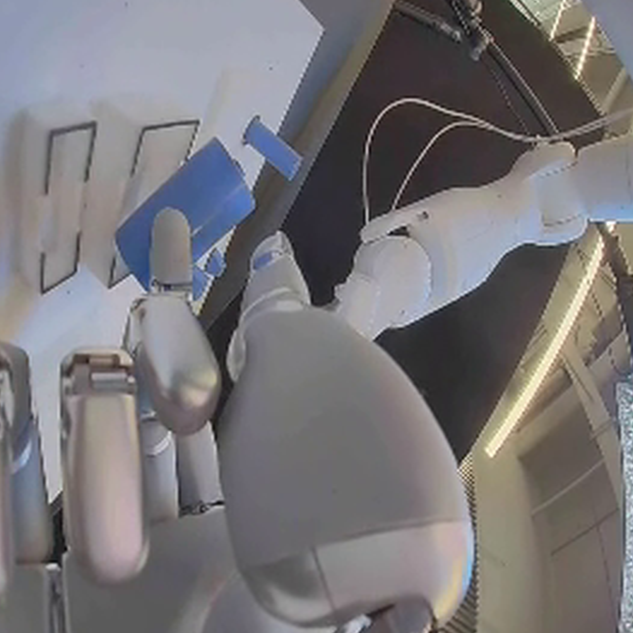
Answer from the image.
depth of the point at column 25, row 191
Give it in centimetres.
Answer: Depth: 7.1 centimetres.
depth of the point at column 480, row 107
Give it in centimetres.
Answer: Depth: 58.7 centimetres.
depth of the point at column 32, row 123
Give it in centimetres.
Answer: Depth: 6.3 centimetres.
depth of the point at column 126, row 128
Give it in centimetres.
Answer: Depth: 9.8 centimetres.
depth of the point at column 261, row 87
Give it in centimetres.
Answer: Depth: 20.6 centimetres.
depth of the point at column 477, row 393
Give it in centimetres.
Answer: Depth: 105.0 centimetres.
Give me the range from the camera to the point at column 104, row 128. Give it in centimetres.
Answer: About 8.6 centimetres.
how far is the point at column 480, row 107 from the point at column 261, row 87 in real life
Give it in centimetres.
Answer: I'd say 57.5 centimetres.
